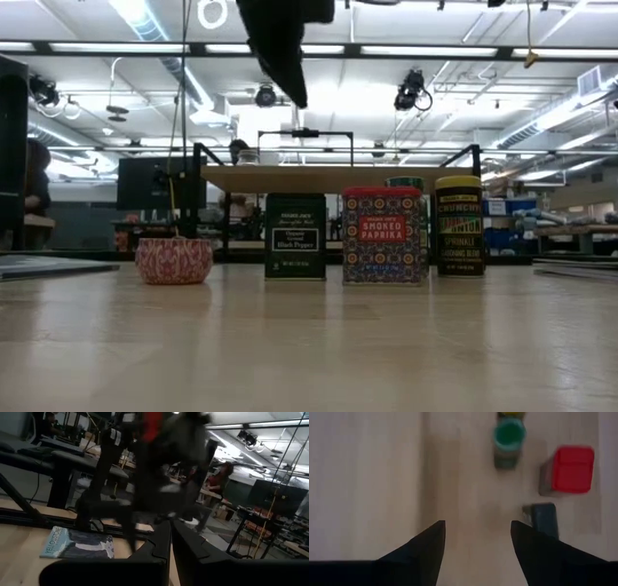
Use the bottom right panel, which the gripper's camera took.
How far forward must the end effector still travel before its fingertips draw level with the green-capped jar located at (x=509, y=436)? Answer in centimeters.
The green-capped jar located at (x=509, y=436): 12.3cm.
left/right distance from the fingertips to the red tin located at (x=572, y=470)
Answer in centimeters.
13.5cm right.
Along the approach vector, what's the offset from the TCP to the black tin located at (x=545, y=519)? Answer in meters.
0.094m.
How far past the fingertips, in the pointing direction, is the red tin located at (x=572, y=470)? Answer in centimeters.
Close to 11.5cm.
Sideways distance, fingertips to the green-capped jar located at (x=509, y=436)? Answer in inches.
Probably 1.9in right.
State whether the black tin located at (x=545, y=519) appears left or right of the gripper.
I'd say right.
